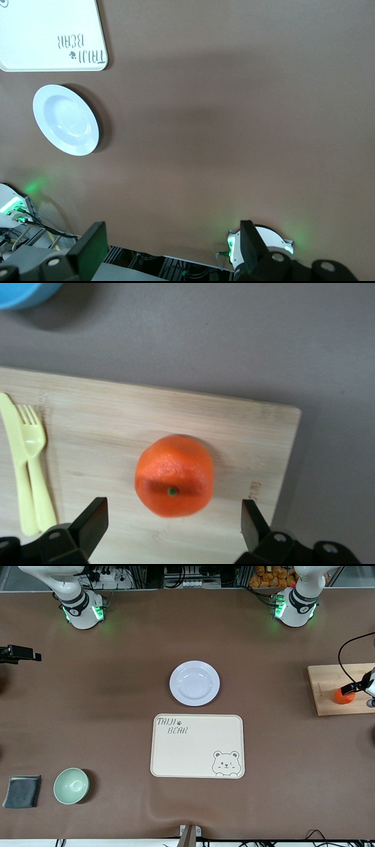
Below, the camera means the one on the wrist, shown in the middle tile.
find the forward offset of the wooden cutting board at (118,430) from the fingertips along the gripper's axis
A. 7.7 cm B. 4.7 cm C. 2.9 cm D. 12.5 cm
A.
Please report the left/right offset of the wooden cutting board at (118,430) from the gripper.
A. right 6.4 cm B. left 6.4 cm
B.
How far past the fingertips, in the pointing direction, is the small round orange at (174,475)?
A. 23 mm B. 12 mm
A.
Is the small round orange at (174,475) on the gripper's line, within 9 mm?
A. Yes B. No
B.
